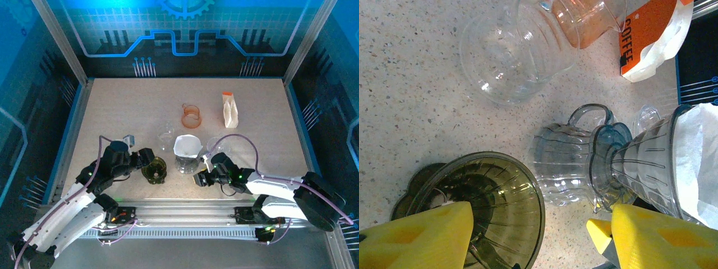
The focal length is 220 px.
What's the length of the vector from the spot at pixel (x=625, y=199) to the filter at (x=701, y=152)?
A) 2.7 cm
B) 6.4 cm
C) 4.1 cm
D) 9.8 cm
D
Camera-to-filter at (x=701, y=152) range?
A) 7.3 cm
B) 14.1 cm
B
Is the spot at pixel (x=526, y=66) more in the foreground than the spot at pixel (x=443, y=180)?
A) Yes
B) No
B
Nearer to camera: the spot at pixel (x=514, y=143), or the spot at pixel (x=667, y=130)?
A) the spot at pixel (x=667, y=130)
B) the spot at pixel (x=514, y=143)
A
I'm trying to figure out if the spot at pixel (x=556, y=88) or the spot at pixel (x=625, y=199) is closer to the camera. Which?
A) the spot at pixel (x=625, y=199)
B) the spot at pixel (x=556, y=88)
A
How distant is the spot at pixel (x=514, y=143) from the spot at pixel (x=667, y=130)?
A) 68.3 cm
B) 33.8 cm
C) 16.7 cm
C
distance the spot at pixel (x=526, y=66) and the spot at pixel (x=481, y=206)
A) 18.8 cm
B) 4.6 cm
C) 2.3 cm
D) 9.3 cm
A
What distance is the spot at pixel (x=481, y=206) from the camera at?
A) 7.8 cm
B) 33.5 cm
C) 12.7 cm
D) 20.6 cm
D
